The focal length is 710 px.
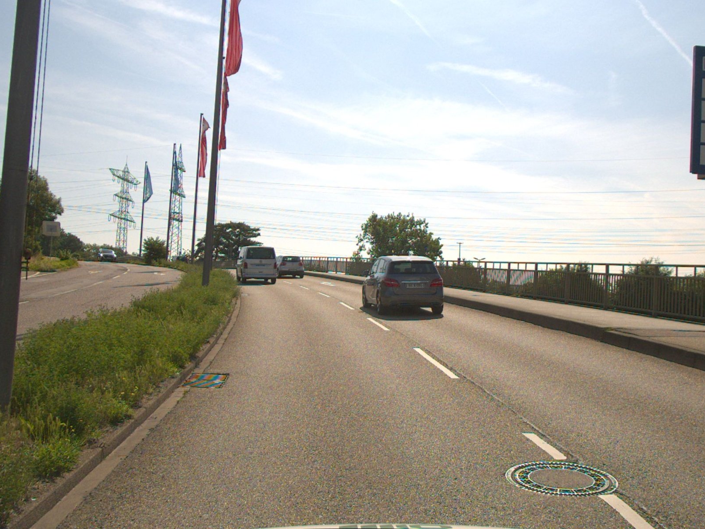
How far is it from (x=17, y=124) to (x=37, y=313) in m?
11.4

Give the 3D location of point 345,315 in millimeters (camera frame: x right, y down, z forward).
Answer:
(-198, 1303, 18901)

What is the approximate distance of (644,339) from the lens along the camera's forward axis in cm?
1164

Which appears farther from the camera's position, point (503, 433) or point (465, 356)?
point (465, 356)

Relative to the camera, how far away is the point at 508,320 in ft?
57.8

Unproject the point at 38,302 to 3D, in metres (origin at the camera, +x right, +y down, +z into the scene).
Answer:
(-8.39, 0.97, 19.07)

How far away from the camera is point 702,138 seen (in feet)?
37.4

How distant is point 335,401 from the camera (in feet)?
25.5

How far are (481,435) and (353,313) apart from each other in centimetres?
1388

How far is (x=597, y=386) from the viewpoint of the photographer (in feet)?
28.3

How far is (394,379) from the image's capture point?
30.5ft

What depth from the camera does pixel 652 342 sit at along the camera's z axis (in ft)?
37.4

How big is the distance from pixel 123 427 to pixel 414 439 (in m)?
2.54

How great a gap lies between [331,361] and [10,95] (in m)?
6.15

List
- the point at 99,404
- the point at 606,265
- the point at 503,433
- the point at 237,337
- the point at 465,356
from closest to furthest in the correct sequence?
the point at 99,404
the point at 503,433
the point at 465,356
the point at 237,337
the point at 606,265

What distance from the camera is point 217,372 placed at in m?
9.82

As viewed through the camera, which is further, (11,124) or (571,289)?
(571,289)

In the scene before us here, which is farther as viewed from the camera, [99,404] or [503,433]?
[503,433]

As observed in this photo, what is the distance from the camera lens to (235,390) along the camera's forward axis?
857cm

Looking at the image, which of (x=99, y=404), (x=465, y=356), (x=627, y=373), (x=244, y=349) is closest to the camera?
(x=99, y=404)

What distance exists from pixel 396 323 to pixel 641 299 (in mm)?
6316

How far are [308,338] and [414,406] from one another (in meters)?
6.45

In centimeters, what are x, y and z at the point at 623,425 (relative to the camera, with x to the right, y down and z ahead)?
(253, 143, 664)
